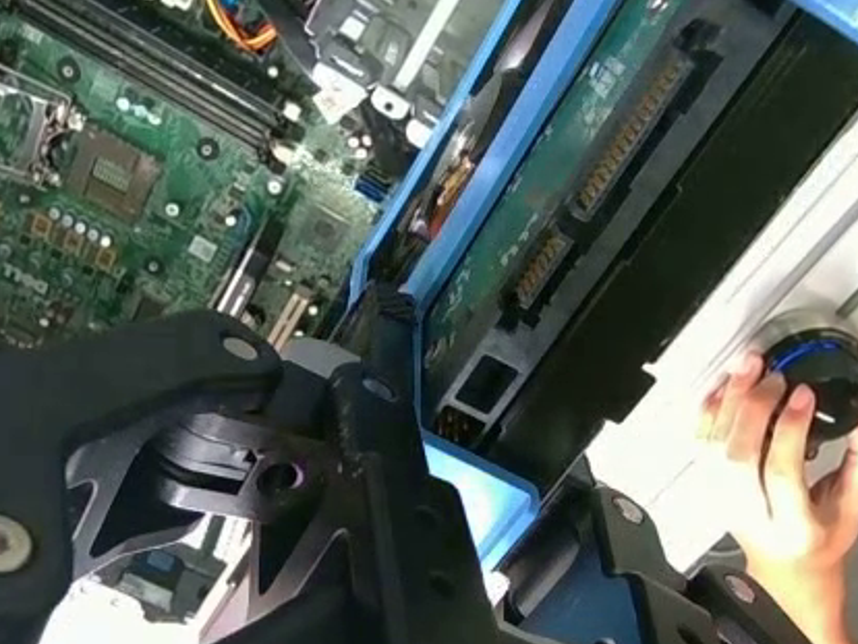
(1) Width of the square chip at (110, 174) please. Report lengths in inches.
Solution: 1.7 inches.
